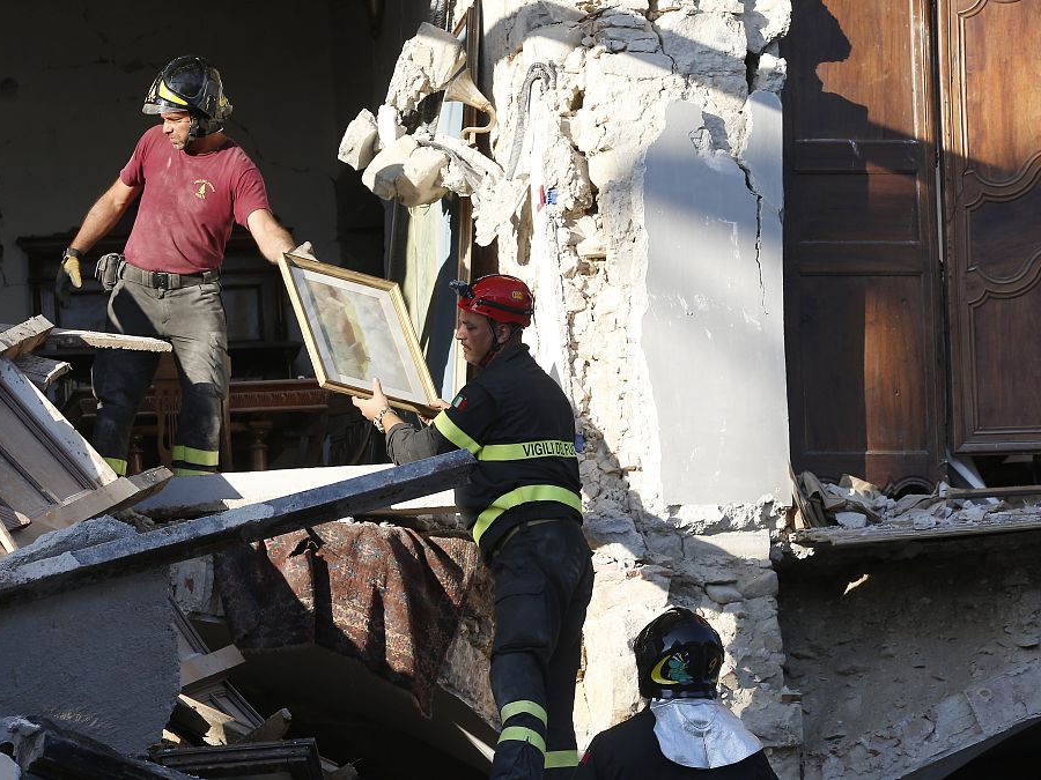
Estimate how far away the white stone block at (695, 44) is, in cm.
1204.7
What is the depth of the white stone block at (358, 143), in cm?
1414.1
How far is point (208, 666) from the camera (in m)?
10.484
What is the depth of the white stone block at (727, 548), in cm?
1166.4
